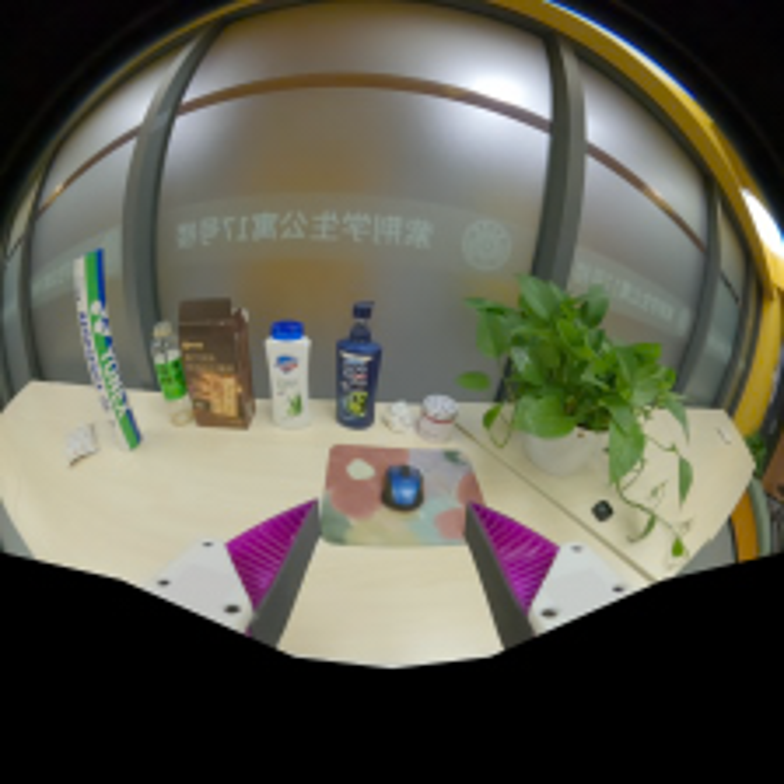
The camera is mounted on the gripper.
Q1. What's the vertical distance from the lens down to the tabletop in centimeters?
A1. 37.8 centimetres

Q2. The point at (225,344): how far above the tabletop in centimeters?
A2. 18.1 centimetres

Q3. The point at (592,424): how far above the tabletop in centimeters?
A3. 14.5 centimetres

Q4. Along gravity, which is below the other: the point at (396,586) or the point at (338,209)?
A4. the point at (396,586)

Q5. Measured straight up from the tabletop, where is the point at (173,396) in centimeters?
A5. 7.0 centimetres

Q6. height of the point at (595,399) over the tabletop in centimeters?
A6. 20.2 centimetres

